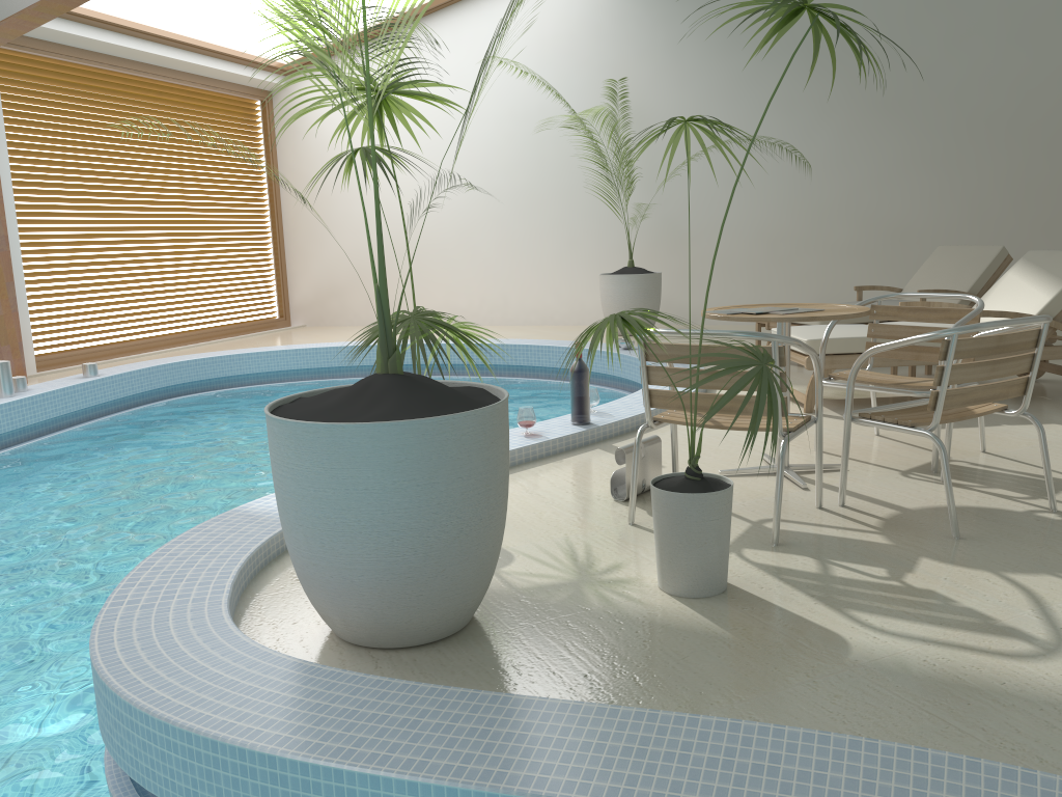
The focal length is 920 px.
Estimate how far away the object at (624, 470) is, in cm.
381.7
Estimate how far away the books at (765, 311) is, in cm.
388.9
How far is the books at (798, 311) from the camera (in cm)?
385.5
